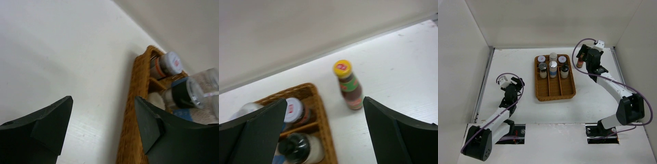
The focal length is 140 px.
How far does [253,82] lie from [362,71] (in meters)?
0.452

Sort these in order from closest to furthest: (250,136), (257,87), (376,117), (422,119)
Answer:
(250,136) → (376,117) → (422,119) → (257,87)

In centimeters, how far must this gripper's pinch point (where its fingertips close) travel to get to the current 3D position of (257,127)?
7.5

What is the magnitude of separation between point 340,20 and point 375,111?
387 millimetres

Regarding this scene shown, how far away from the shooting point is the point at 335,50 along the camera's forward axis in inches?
20.19

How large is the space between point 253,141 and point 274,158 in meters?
0.264

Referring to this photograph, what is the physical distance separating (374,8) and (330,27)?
0.480 ft

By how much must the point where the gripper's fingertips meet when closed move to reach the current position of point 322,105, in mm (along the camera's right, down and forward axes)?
(-14, 48, 266)

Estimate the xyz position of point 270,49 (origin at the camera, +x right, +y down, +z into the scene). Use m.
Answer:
(-0.212, -0.119, 0.480)

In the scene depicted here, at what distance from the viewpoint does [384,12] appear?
42.8 centimetres

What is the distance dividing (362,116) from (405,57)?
232mm

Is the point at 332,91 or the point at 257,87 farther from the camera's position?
the point at 257,87

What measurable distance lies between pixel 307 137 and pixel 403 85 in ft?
0.963

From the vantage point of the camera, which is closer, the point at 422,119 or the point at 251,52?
the point at 422,119

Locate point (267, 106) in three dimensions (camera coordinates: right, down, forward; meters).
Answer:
(-0.053, 0.020, 0.114)

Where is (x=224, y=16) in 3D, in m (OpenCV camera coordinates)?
(-0.272, -0.174, 0.347)

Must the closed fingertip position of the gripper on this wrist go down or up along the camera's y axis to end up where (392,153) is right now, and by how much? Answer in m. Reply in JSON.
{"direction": "down", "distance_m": 0.024}

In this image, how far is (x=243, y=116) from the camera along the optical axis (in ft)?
0.308

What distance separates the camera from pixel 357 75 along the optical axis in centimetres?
43.5

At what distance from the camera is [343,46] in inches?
20.41

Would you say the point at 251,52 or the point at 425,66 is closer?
the point at 425,66

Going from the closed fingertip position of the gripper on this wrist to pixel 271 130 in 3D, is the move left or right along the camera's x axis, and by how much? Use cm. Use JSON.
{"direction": "left", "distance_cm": 4.2}

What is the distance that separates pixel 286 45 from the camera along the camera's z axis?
47.8cm

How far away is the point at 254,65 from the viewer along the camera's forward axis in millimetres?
535

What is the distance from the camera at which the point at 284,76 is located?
528 mm

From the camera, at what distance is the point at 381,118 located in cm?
9.7

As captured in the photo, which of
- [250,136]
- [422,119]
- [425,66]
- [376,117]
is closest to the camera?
[250,136]
